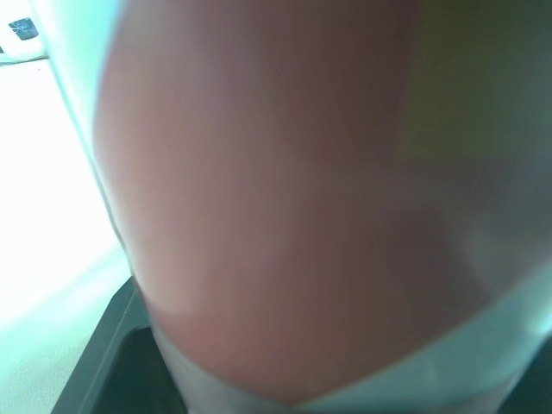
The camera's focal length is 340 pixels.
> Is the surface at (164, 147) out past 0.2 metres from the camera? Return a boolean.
False
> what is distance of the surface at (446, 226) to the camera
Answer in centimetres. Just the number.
7.4
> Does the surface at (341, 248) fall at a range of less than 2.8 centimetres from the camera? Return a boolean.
False
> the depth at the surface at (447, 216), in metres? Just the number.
0.070
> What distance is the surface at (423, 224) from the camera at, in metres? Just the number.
0.067
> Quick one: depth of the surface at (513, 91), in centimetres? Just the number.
6.4
